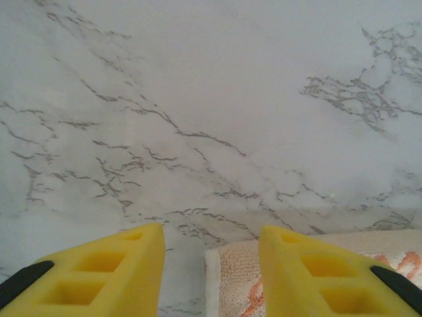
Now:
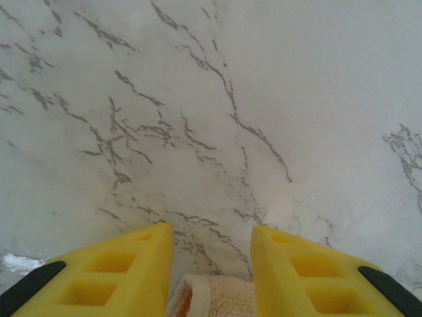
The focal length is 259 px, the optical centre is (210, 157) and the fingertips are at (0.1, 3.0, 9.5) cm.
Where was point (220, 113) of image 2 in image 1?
[168, 134]
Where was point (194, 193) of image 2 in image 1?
[178, 193]
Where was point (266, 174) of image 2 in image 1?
[223, 158]
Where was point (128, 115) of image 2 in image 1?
[112, 162]
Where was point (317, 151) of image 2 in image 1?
[252, 126]
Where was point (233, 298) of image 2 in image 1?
[243, 257]
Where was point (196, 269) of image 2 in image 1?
[210, 249]
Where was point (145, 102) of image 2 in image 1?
[118, 150]
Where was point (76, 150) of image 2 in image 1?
[91, 198]
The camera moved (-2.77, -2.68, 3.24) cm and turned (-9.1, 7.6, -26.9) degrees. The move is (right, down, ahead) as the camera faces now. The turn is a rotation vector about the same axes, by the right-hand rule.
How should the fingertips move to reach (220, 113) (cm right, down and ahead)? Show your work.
Match in image 1: (168, 134)
Lens distortion: small
Without the rotation = (168, 134) rotated by (9.1, -7.6, 26.9) degrees = (157, 66)
Shift in x = 157 - 220 = -63 px
Pixels from centre = 157 - 210 = -53 px
Depth = (focal length · move right - pixels from centre · move ahead) / shift = (259 · (-2.77) - (-53) · 3.24) / (-63) = (-717.43 - (-171.72)) / (-63) = -545.71 / (-63) = 8.7 cm
Right of the camera = (x - centre x) · depth / focal length = (220 - 210) · 8.7 / 259 = 0.3 cm
Down from the camera = (y - centre y) · depth / focal length = (113 - 157) · 8.7 / 259 = -1.5 cm
From the fingertips = (right, down, depth) - fingertips = (0.3, -1.5, 8.7) - (0.1, 3.0, 9.5) = (0.2, -4.5, -0.8) cm
Would closing now pinch that exact spot? no
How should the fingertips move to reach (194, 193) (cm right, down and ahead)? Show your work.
Match in image 1: (178, 193)
Lens distortion: small
Without the rotation = (178, 193) rotated by (9.1, -7.6, 26.9) degrees = (140, 127)
Shift in y = 127 - 193 = -66 px
Pixels from centre = 127 - 157 = -30 px
Depth = (focal length · move down - pixels from centre · move ahead) / shift = (259 · (-2.68) - (-30) · 3.24) / (-66) = (-694.12 - (-97.2)) / (-66) = -596.92 / (-66) = 9.0 cm
Right of the camera = (x - centre x) · depth / focal length = (194 - 210) · 9.0 / 259 = -0.6 cm
Down from the camera = (y - centre y) · depth / focal length = (193 - 157) · 9.0 / 259 = 1.3 cm
From the fingertips = (right, down, depth) - fingertips = (-0.6, 1.3, 9.0) - (0.1, 3.0, 9.5) = (-0.7, -1.7, -0.5) cm
Would closing now pinch that exact spot? maybe
